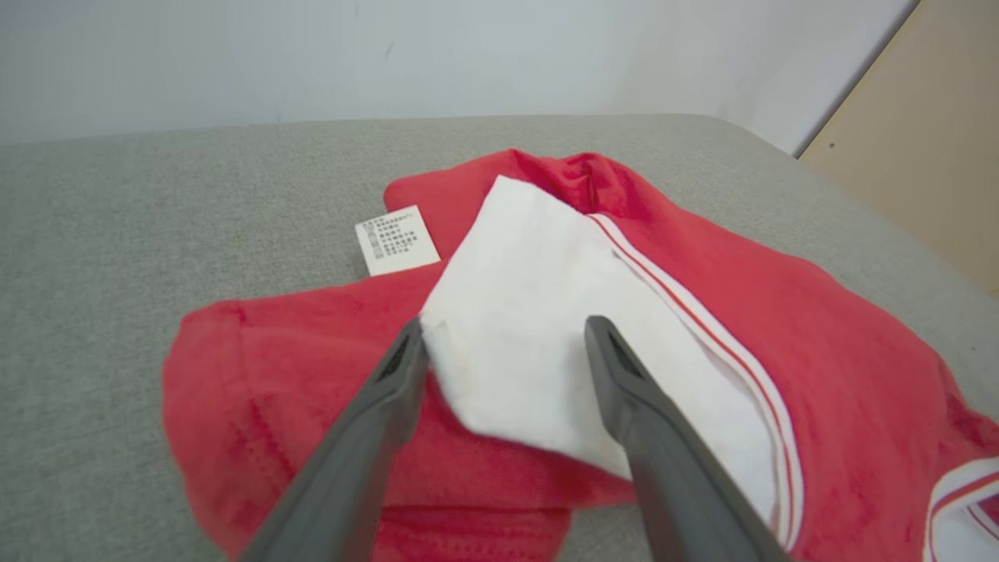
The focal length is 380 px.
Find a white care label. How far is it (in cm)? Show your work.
Location: (393, 236)
Edge pixels: (363, 253), (428, 232)
Span in the image = √((428 − 363)² + (253 − 232)²) = 68 px
Real span ≈ 2.6 cm
Depth = focal length × real span / span in the image = 380 × 2.6 / 68 = 14.5 cm
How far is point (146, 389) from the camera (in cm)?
11.1
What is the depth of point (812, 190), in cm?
38.7
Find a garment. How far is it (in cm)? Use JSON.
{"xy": [758, 322], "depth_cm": 15.9}
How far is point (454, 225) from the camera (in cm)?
15.8
